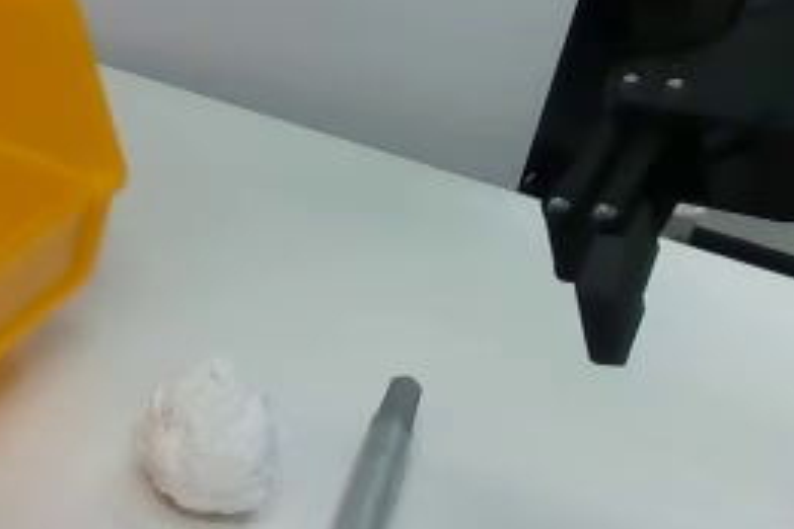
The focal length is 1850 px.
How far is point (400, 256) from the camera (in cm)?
74.3
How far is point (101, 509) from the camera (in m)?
0.523
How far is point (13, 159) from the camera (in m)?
0.591
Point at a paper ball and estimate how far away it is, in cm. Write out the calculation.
Location: (211, 442)
Edges: (206, 363), (206, 518)
Span in pixels = 518 − 363 = 155 px
Real span ≈ 4.5 cm
Distance from the camera = focal length × real span / span in pixels = 1850 × 4.5 / 155 = 53.7 cm
